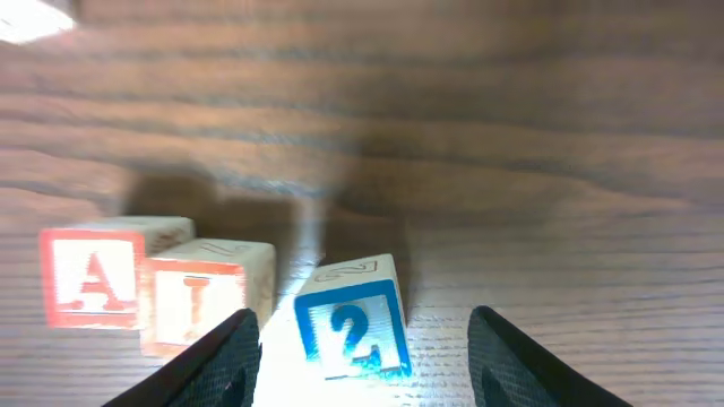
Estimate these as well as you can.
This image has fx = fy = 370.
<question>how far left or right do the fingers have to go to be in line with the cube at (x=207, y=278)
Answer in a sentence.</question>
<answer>To line the gripper up with the cube at (x=207, y=278), it needs to move 4 cm left.</answer>
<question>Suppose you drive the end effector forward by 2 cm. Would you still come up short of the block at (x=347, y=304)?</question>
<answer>no</answer>
